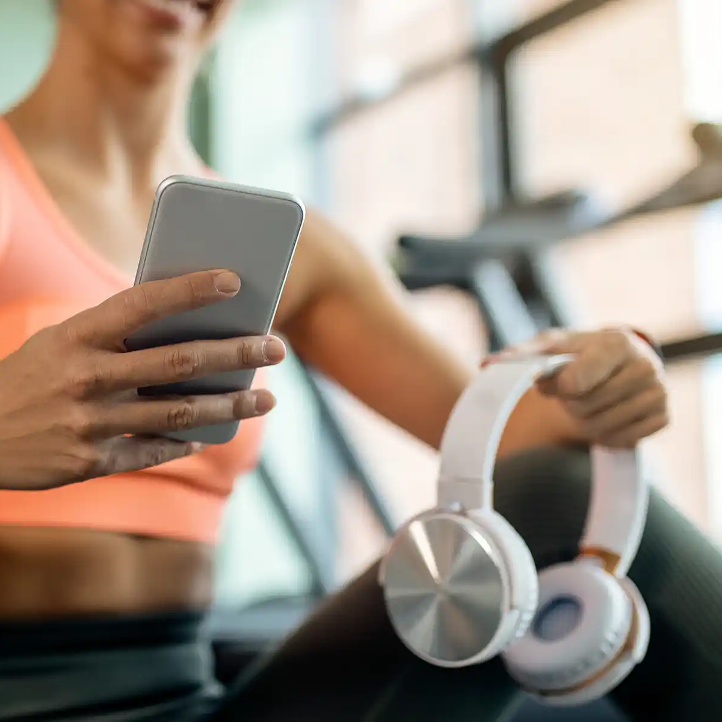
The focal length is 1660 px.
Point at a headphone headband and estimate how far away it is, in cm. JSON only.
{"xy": [482, 453], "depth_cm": 86.9}
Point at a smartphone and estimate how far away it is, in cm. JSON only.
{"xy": [213, 245], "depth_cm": 76.4}
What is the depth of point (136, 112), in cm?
113.6
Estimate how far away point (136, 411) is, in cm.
76.8
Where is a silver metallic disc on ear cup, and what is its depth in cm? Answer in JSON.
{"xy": [445, 588], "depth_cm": 83.6}
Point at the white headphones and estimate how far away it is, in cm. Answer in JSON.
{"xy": [497, 574], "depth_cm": 82.4}
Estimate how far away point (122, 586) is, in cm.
100.6
